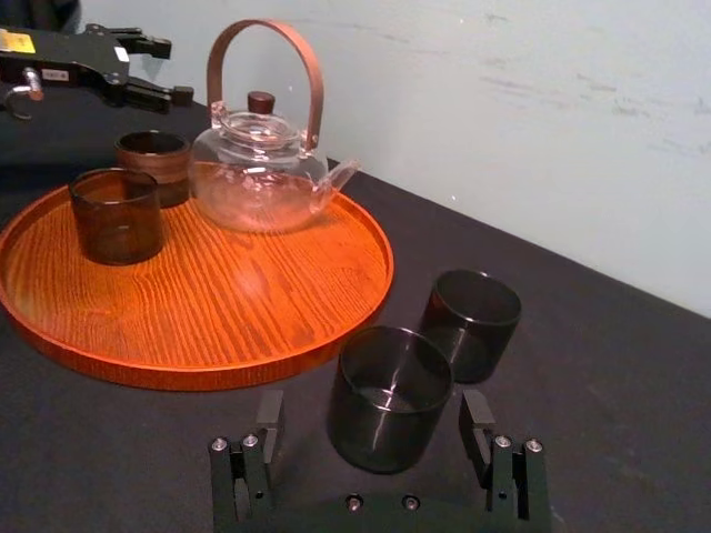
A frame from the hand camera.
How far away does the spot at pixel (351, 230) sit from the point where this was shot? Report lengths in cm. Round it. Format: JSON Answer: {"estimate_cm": 48}
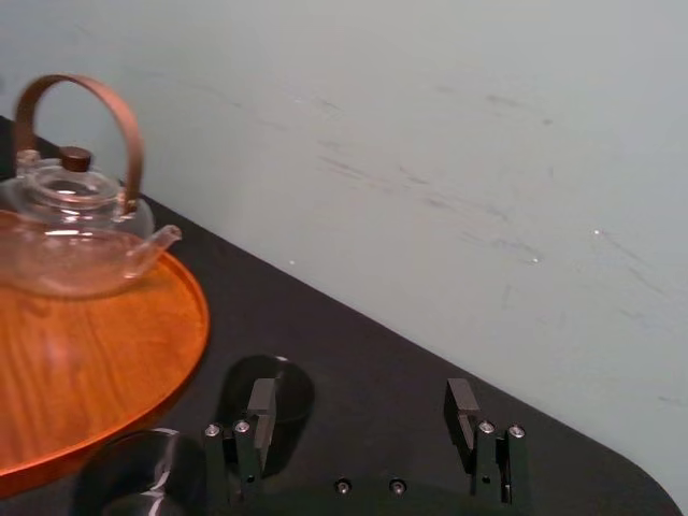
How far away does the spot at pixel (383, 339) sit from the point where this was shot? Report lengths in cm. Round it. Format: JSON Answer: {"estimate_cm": 51}
